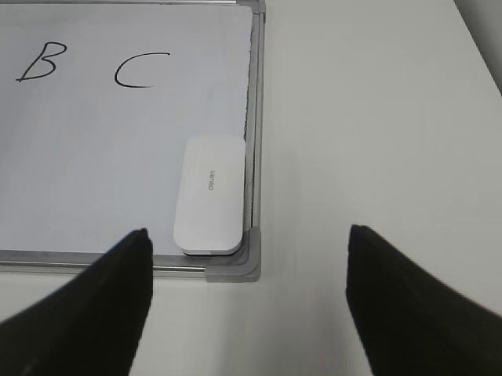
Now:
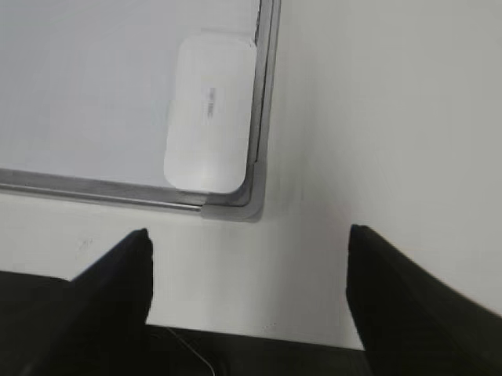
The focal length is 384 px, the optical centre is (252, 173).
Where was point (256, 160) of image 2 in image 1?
[251, 227]
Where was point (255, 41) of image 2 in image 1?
[244, 139]
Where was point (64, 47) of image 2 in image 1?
[89, 152]
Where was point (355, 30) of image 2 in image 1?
[323, 130]
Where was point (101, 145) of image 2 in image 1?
[116, 223]
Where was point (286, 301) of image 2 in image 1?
[289, 354]
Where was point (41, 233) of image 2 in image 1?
hidden
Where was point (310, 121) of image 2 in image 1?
[294, 195]
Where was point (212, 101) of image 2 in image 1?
[212, 179]
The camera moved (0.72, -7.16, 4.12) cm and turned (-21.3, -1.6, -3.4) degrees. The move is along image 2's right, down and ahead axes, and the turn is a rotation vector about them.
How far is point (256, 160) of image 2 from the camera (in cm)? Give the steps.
Match in image 1: (251, 227)
Lens distortion: small
With the camera's turn undone = (251, 227) rotated by (21.3, 1.6, 3.4) degrees = (263, 83)
Disparity in y = 83 - 160 = -77 px
Pixels from centre = 83 - 173 = -90 px
Depth = (focal length · move down - pixels from centre · move ahead) / disparity = (384 · (-7.16) - (-90) · 4.12) / (-77) = (-2749.44 - (-370.8)) / (-77) = -2378.64 / (-77) = 30.9 cm
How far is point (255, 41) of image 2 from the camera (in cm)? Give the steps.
Match in image 1: (244, 139)
Lens distortion: small
With the camera's turn undone = (244, 139) rotated by (21.3, 1.6, 3.4) degrees = (261, -17)
Disparity in y = -17 - 41 = -58 px
Pixels from centre = -17 - 173 = -190 px
Depth = (focal length · move down - pixels from centre · move ahead) / disparity = (384 · (-7.16) - (-190) · 4.12) / (-58) = (-2749.44 - (-782.8)) / (-58) = -1966.64 / (-58) = 33.9 cm
